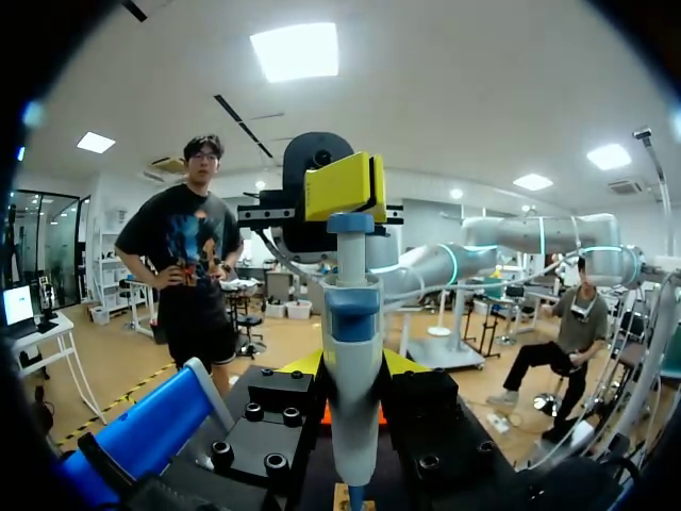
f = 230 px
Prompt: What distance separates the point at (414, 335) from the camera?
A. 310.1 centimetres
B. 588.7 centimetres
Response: A. 310.1 centimetres

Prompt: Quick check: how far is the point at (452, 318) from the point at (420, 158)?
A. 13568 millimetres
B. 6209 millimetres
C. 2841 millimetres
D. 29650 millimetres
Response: C. 2841 millimetres

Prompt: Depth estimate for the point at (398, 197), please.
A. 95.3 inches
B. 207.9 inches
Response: B. 207.9 inches

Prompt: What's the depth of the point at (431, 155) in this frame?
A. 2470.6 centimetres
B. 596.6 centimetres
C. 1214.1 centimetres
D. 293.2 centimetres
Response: D. 293.2 centimetres

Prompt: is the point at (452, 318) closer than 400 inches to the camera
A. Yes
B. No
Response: A. Yes

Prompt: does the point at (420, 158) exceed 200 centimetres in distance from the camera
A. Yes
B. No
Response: A. Yes

